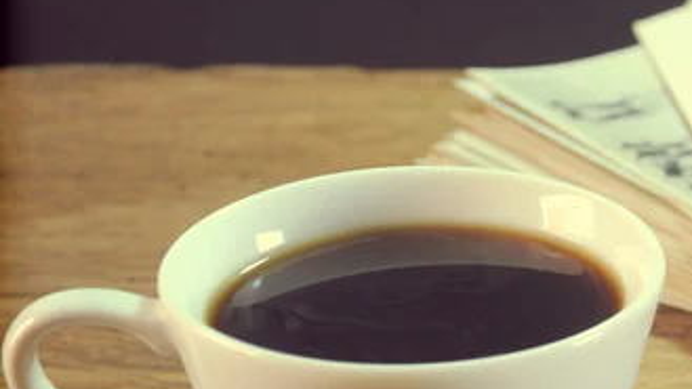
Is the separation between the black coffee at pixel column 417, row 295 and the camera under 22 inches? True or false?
true
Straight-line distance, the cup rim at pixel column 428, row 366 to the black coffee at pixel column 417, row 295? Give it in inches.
2.0
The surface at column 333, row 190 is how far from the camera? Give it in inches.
16.1
